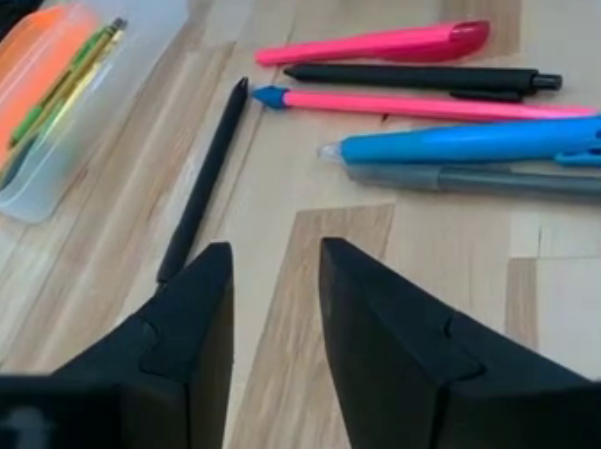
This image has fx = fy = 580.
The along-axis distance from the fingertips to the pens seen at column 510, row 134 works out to 10.2 centimetres.
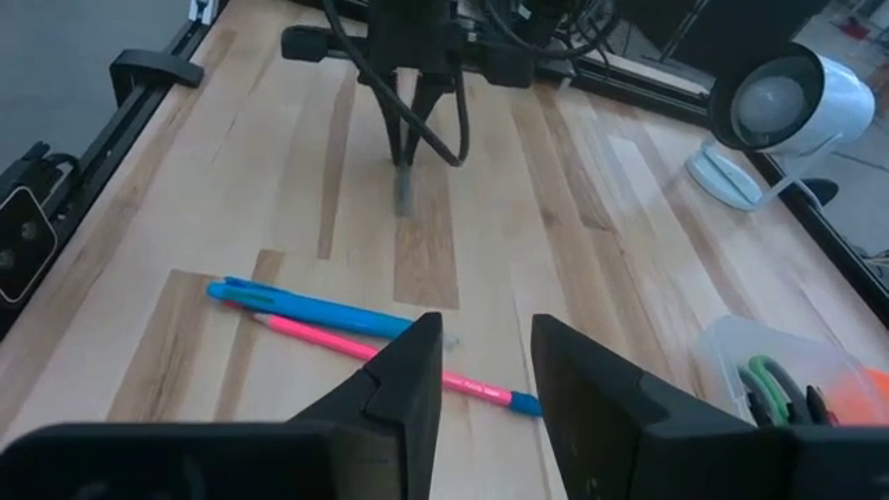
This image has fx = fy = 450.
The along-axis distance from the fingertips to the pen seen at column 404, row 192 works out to 26.5 centimetres.
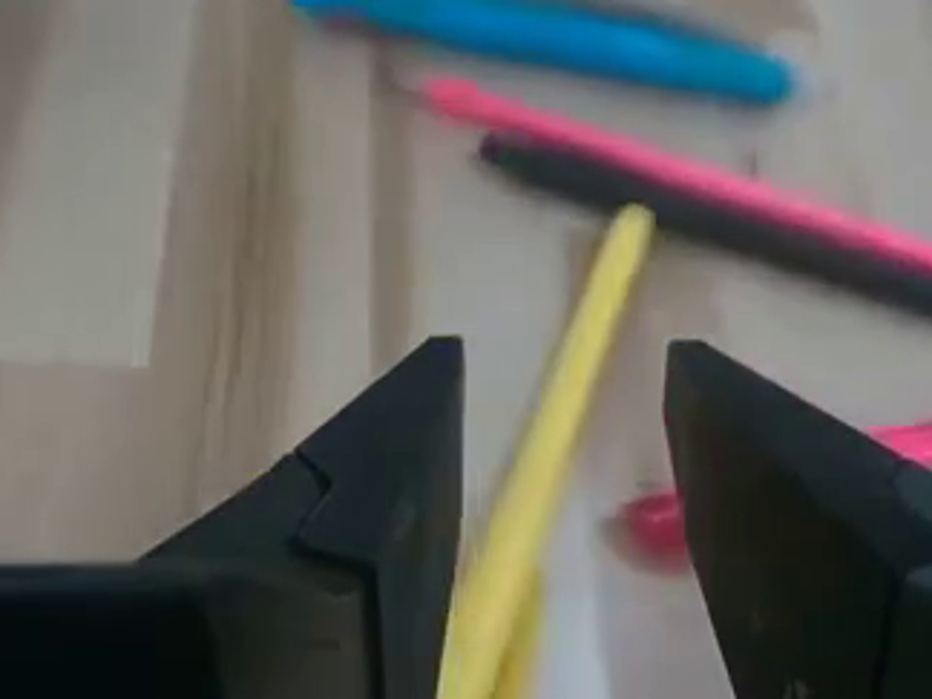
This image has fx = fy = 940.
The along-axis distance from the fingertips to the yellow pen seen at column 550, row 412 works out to 6.8 centimetres.
